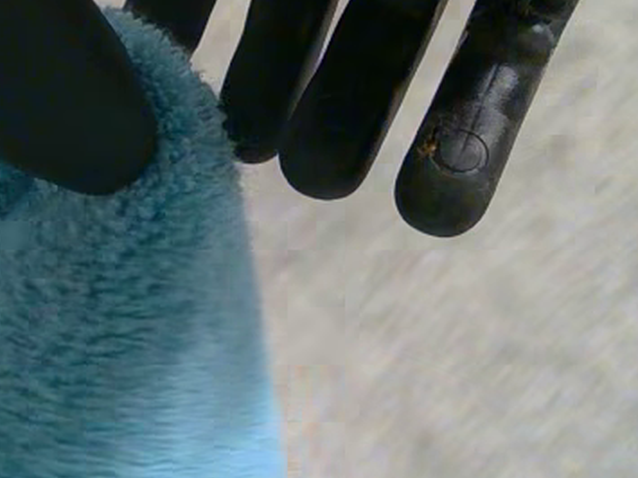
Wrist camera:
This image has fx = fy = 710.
point (561, 153) depth (from camera) ... 24.1 inches
point (565, 212) depth (from camera) ... 23.9 inches
camera-to-point (335, 322) distance ... 24.5 inches
point (358, 376) depth from viewpoint ... 24.3 inches
distance from camera to point (620, 29) ... 24.1 inches
point (611, 72) depth ... 24.1 inches
